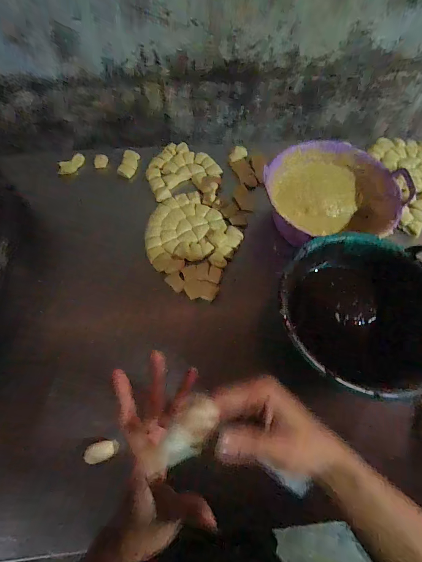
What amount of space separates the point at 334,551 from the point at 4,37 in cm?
126.5

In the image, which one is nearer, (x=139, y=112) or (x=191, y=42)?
(x=191, y=42)

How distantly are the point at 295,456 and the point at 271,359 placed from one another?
38.5 centimetres

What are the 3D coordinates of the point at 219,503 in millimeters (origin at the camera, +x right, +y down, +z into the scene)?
(10, 265, 342)

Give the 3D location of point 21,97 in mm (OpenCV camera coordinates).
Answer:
(-589, -570, 892)

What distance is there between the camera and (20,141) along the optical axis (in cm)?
96.5

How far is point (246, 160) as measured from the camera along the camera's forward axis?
791mm

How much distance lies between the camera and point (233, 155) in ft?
2.567

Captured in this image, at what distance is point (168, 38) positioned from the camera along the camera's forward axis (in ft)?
2.718

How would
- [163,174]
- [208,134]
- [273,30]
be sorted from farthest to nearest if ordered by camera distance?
[208,134] > [273,30] > [163,174]

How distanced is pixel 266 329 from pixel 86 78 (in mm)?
931

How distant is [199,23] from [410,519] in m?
1.136

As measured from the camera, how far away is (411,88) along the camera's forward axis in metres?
1.028

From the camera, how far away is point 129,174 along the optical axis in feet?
2.452

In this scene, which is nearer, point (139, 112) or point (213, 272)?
point (213, 272)

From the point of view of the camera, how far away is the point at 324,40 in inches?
34.75

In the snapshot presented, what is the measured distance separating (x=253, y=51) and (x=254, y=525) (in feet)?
3.764

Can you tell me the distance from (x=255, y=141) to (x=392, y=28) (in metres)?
0.500

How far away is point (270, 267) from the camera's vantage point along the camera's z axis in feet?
2.163

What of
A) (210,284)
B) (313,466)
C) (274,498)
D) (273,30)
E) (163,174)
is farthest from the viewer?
(273,30)

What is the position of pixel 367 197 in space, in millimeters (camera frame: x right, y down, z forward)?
(359, -192, 655)

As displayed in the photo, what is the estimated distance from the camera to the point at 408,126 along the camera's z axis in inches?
45.98

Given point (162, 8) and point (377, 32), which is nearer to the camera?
point (162, 8)
